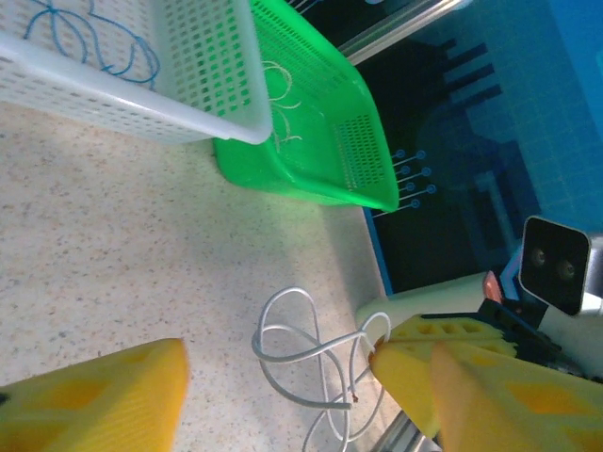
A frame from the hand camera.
Please tell me the depth of the surface at (95, 356) as seen from the camera. (Unit: mm) -> about 259mm
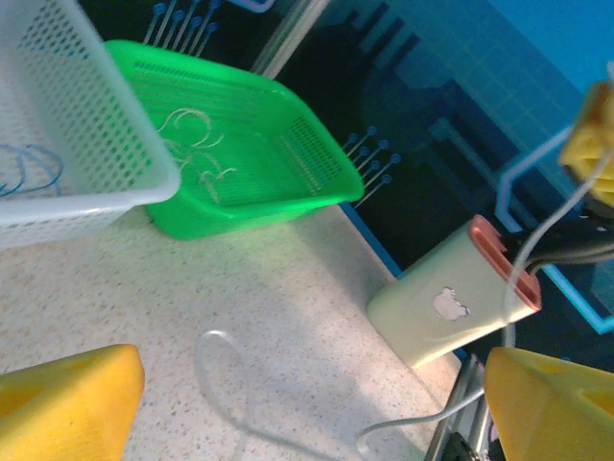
Please tell me the depth of the surface at (531, 174) as seen from the camera. (Unit: mm) -> about 610mm
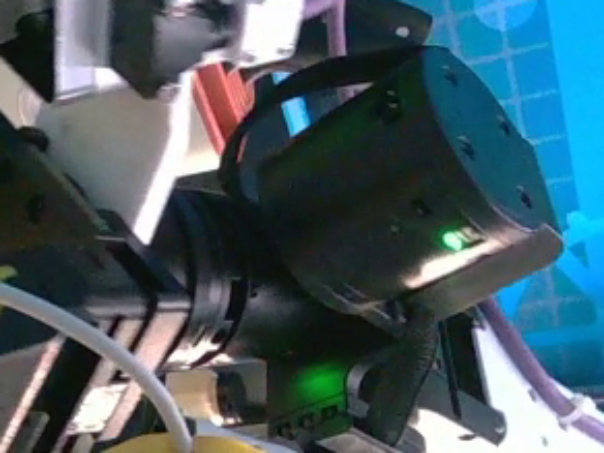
Please tell me the depth of the surface at (350, 75) as seen from the camera. (Unit: mm) -> about 240mm
